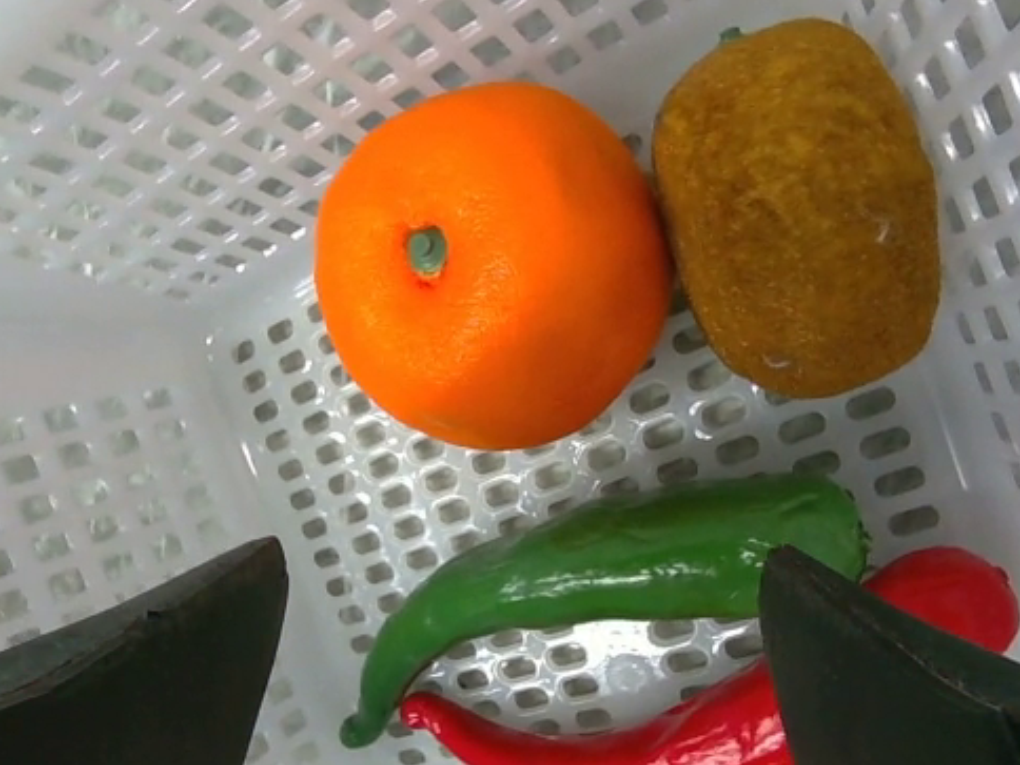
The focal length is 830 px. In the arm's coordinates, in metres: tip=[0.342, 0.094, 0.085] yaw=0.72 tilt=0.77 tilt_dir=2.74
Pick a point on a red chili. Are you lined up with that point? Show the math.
Red chili: at (719, 744)
Going straight down, the gripper lands at: (602, 504)
Error right in the image ≈ 0.030 m
Error up in the image ≈ -0.051 m
Image right, in the arm's axes = (cos(yaw), sin(yaw)) = (cos(0.72), sin(0.72)) = (0.752, 0.659)
Image up, in the arm's axes = (-sin(yaw), cos(yaw)) = (-0.659, 0.752)
Move = error right × image right + error up × image up = 0.030 × (0.752, 0.659) + (-0.051) × (-0.659, 0.752) = (0.056, -0.019) m
Target = tip + move = (0.342, 0.094) + (0.056, -0.019) = (0.398, 0.075) m
Distance to move = √(0.056² + (-0.019)²) = 0.059 m
Lined up (within 0.02 m)? 0.059 ≥ 0.02, so no
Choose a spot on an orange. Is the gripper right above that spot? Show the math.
Orange: at (494, 266)
Going straight down, the gripper lands at: (602, 504)
Error right in the image ≈ -0.008 m
Error up in the image ≈ 0.053 m
Image right, in the arm's axes = (cos(yaw), sin(yaw)) = (cos(0.72), sin(0.72)) = (0.752, 0.659)
Image up, in the arm's axes = (-sin(yaw), cos(yaw)) = (-0.659, 0.752)
Move = error right × image right + error up × image up = -0.008 × (0.752, 0.659) + 0.053 × (-0.659, 0.752) = (-0.041, 0.035) m
Target = tip + move = (0.342, 0.094) + (-0.041, 0.035) = (0.301, 0.129) m
Distance to move = √((-0.041)² + 0.035²) = 0.054 m
Lined up (within 0.02 m)? 0.054 ≥ 0.02, so no
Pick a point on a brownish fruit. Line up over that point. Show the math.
Brownish fruit: at (793, 171)
Going straight down, the gripper lands at: (602, 504)
Error right in the image ≈ 0.042 m
Error up in the image ≈ 0.068 m
Image right, in the arm's axes = (cos(yaw), sin(yaw)) = (cos(0.72), sin(0.72)) = (0.752, 0.659)
Image up, in the arm's axes = (-sin(yaw), cos(yaw)) = (-0.659, 0.752)
Move = error right × image right + error up × image up = 0.042 × (0.752, 0.659) + 0.068 × (-0.659, 0.752) = (-0.013, 0.079) m
Target = tip + move = (0.342, 0.094) + (-0.013, 0.079) = (0.329, 0.173) m
Distance to move = √((-0.013)² + 0.079²) = 0.080 m
Already lined up (within 0.02 m)? 0.080 ≥ 0.02, so no
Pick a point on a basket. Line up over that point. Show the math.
Basket: at (104, 393)
Going straight down, the gripper lands at: (602, 504)
Error right in the image ≈ -0.141 m
Error up in the image ≈ 0.021 m
Image right, in the arm's axes = (cos(yaw), sin(yaw)) = (cos(0.72), sin(0.72)) = (0.752, 0.659)
Image up, in the arm's axes = (-sin(yaw), cos(yaw)) = (-0.659, 0.752)
Move = error right × image right + error up × image up = -0.141 × (0.752, 0.659) + 0.021 × (-0.659, 0.752) = (-0.120, -0.077) m
Target = tip + move = (0.342, 0.094) + (-0.120, -0.077) = (0.222, 0.017) m
Distance to move = √((-0.120)² + (-0.077)²) = 0.143 m
Already lined up (within 0.02 m)? 0.143 ≥ 0.02, so no
